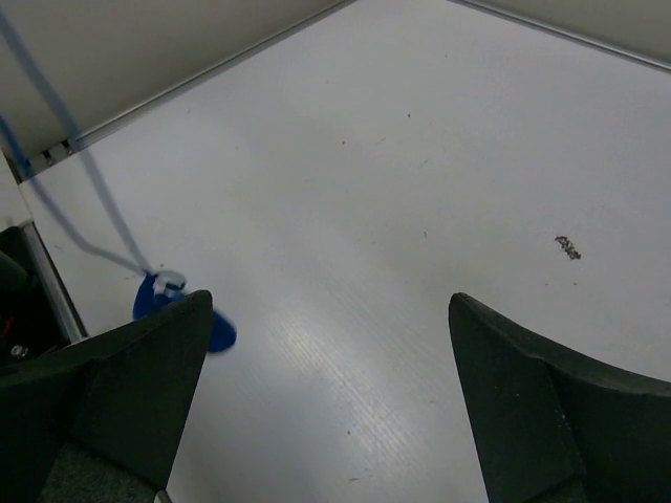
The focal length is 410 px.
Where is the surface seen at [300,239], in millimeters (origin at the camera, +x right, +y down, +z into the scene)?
(-46, -9, 425)

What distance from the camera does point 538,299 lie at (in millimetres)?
352

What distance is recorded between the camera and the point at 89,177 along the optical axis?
1.734 ft

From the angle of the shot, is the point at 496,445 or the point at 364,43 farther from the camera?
the point at 364,43

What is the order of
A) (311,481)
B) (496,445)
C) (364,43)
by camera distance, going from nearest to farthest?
(496,445) → (311,481) → (364,43)

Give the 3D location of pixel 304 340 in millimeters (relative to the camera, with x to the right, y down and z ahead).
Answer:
(-35, 80, 358)

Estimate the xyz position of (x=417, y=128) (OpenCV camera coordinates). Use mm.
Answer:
(89, -147, 502)

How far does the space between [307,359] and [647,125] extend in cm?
45.1

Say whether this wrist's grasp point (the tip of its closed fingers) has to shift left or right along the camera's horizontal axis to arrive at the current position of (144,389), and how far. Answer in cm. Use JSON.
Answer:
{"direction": "left", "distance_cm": 4.3}

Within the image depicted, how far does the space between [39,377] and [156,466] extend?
0.051 m

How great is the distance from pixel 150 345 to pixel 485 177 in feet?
1.334

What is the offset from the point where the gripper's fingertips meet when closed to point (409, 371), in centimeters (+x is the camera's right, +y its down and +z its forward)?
(5.8, 8.0, 18.2)

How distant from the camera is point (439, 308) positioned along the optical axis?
35.9 cm

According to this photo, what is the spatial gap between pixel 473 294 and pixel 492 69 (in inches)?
13.87

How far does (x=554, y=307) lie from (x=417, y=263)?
0.122m

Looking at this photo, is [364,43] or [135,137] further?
[364,43]

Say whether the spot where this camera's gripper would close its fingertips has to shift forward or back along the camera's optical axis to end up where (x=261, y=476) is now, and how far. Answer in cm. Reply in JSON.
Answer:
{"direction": "forward", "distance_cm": 15.0}

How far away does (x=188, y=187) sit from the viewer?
0.493 m

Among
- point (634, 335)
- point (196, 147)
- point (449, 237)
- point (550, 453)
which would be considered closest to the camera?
point (550, 453)

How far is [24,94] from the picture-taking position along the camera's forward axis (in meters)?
0.564

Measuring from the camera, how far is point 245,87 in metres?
0.603

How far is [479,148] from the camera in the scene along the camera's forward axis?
46.8cm

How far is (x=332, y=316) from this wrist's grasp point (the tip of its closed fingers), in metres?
0.223

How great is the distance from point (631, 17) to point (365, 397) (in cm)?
59.9

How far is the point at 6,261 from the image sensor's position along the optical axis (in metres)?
0.393

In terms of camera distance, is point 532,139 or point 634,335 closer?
point 634,335

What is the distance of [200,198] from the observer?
0.479 m
